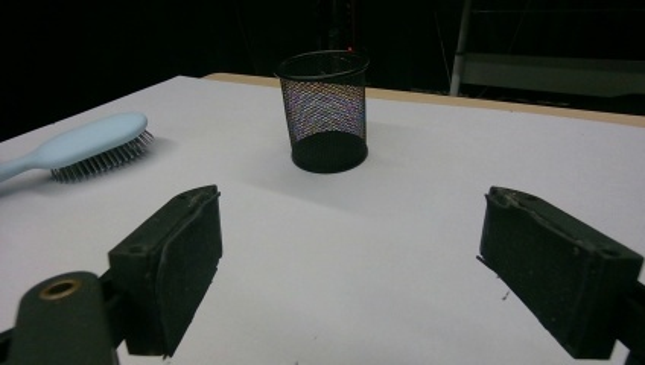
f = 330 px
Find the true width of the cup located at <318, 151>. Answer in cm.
roughly 7.5 centimeters
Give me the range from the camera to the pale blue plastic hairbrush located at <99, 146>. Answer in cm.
roughly 34.8 centimeters
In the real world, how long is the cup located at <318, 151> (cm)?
roughly 12.8 centimeters
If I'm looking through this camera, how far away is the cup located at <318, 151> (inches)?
roughly 12.6 inches
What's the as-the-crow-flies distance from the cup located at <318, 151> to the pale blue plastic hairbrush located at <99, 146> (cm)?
roughly 23.5 centimeters
